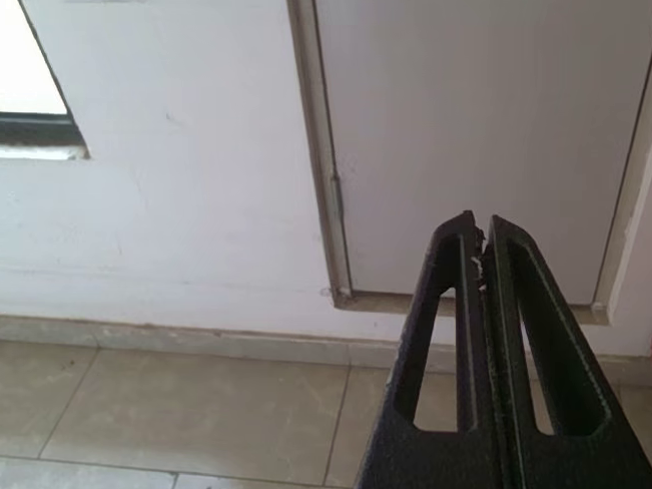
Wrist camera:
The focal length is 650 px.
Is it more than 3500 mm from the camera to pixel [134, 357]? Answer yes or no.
No
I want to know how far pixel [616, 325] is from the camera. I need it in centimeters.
122.8 cm
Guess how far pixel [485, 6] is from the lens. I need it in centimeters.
90.4 cm
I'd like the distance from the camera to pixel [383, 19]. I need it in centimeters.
95.4 cm
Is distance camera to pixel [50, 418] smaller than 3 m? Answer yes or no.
Yes
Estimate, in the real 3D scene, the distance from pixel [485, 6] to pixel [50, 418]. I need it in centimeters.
122.0 cm
